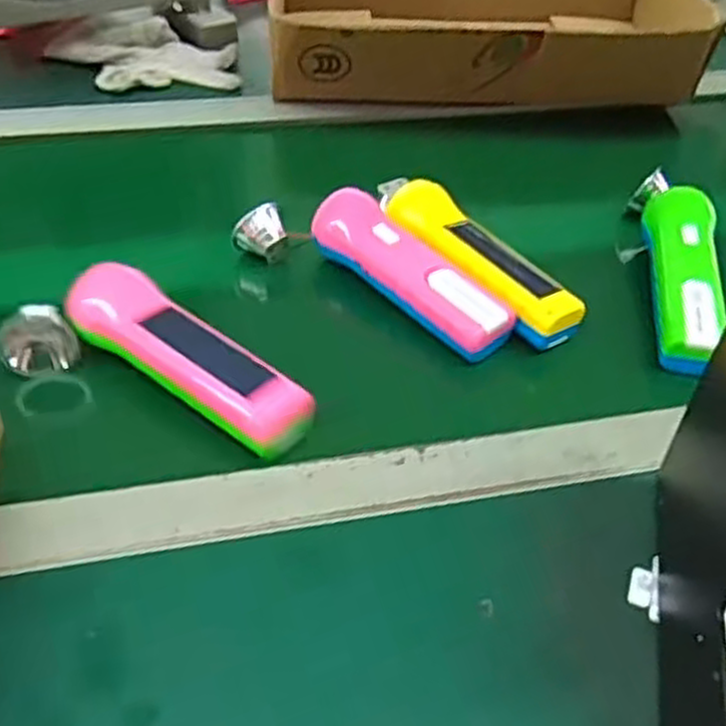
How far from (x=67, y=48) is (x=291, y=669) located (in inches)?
25.64

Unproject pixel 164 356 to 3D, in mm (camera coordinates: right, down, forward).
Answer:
(-113, -4, 460)

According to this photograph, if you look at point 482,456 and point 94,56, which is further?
point 94,56

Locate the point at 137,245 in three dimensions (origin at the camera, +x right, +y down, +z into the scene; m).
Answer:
(-0.280, -0.147, 1.007)

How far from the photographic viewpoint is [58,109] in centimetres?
73.4

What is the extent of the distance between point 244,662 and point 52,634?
0.09 m

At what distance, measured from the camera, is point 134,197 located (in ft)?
3.22

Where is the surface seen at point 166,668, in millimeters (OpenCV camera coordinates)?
(-88, 137, 363)

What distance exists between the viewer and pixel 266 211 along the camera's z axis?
572mm

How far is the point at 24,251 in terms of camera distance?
0.96 m

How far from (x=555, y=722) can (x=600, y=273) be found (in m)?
0.39

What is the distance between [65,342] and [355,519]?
8.20 inches

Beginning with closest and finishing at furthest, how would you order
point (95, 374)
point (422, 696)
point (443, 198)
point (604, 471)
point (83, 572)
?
point (422, 696)
point (83, 572)
point (604, 471)
point (95, 374)
point (443, 198)

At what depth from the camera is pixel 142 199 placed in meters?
0.98

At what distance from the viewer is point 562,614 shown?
39.0 cm

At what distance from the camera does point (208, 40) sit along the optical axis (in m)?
0.82

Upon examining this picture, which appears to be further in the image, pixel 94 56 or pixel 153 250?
pixel 153 250

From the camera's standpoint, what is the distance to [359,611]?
384mm

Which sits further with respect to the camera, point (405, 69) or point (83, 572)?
point (405, 69)

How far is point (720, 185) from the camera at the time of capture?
4.022 ft

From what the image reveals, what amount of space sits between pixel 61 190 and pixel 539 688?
811 millimetres

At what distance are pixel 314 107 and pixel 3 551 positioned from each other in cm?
50.0

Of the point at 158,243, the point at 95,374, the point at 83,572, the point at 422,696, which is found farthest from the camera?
the point at 158,243
